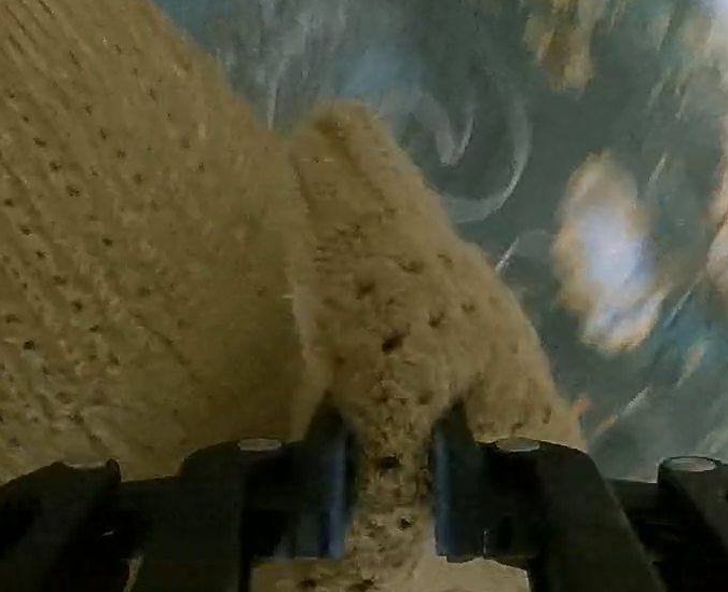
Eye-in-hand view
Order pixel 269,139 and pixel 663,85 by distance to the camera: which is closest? Pixel 269,139 sits closer.
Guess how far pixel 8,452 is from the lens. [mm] Roughly 182 millimeters from the viewpoint.
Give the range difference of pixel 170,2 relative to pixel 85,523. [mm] It's 172 millimeters deeper.
